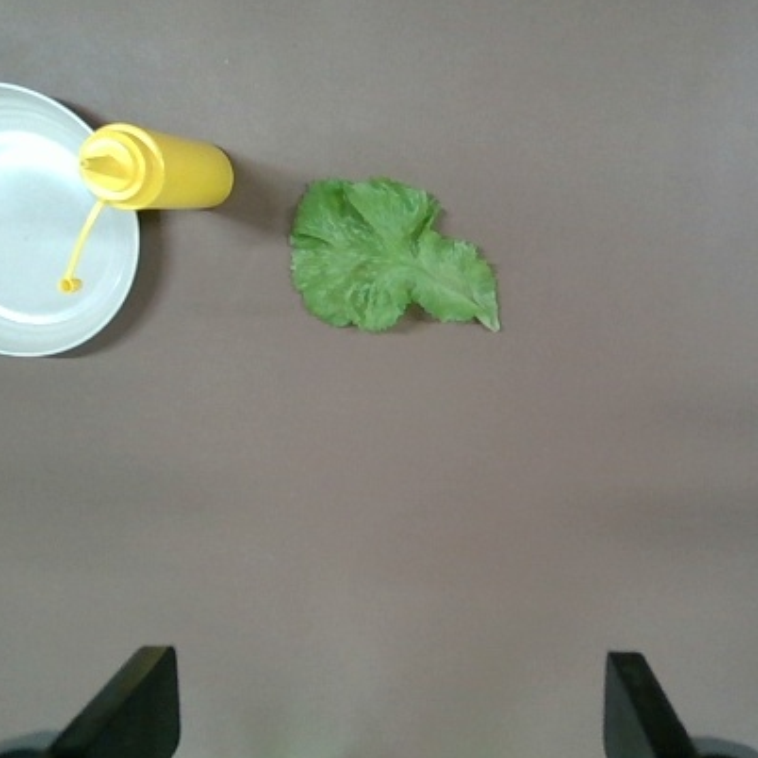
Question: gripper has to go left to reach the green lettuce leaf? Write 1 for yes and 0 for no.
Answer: 1

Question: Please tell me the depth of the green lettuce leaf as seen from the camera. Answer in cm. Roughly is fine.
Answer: Close to 55 centimeters.

